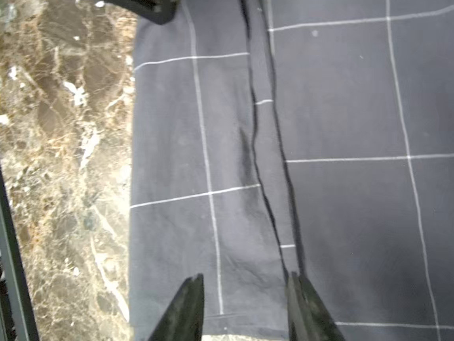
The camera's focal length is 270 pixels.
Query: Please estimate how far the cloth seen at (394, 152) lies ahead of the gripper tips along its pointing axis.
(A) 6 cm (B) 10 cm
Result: (B) 10 cm
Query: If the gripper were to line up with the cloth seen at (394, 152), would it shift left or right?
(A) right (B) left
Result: (A) right
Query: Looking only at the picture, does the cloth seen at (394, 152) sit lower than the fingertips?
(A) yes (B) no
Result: (B) no
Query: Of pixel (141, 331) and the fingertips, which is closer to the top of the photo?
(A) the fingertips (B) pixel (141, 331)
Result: (A) the fingertips
